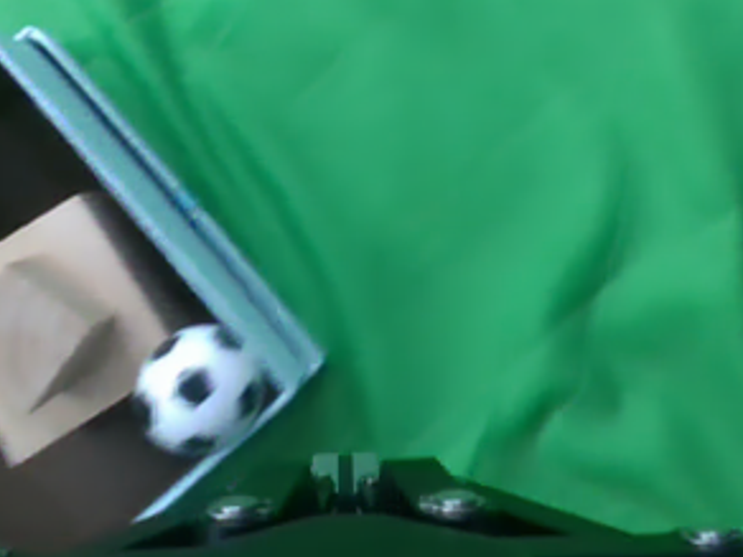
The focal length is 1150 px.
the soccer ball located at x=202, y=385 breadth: 4 centimetres
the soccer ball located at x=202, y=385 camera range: 32 centimetres
